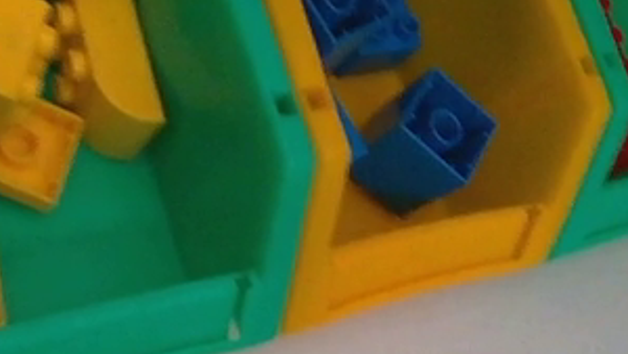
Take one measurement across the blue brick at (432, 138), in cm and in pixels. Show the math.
Physical span ≈ 4.7 cm
Endpoints: (375, 196), (470, 101)
Span in the image = √((470 − 375)² + (196 − 101)²) = 134 px
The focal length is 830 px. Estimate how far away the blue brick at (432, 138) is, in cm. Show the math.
Distance from the camera = focal length × physical span ÷ span in the image = 830 × 4.7 ÷ 134 = 29.1 cm
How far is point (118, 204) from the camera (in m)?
0.273
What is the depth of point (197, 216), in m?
0.259
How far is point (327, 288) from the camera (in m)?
0.249
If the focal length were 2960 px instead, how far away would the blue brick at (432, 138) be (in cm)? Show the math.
Distance from the camera = focal length × physical span ÷ span in the image = 2960 × 4.7 ÷ 134 = 103.8 cm
